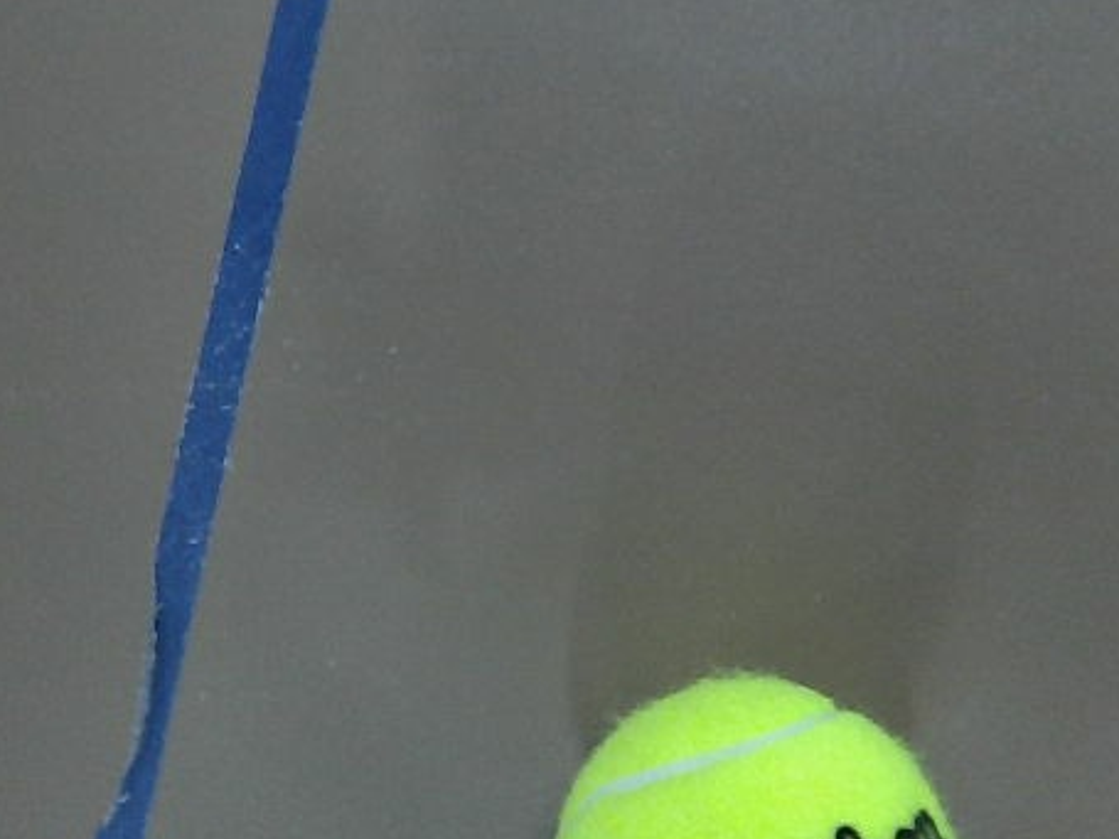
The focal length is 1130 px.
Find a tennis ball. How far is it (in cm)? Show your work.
Location: (741, 778)
Opposite edges: (579, 776), (923, 776)
Apparent size = 923 - 579 = 344 px
Physical size ≈ 5.8 cm
Distance = focal length * physical size / apparent size = 1130 * 5.8 / 344 = 19.1 cm
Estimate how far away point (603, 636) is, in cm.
22.9
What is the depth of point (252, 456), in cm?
23.1
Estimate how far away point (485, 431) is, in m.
0.228
